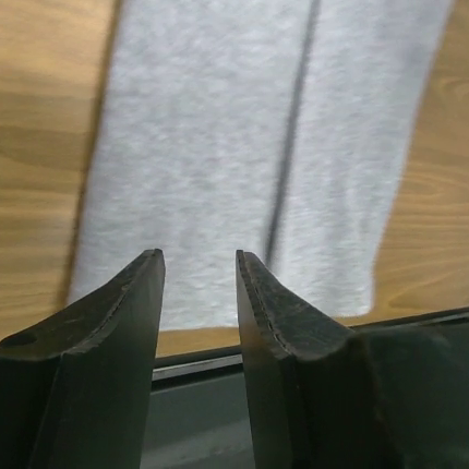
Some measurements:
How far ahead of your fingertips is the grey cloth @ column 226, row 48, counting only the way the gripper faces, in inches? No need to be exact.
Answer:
4 in
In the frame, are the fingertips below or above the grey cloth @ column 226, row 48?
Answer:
below
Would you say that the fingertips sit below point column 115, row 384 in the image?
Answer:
no
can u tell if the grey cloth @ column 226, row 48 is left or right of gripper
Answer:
right
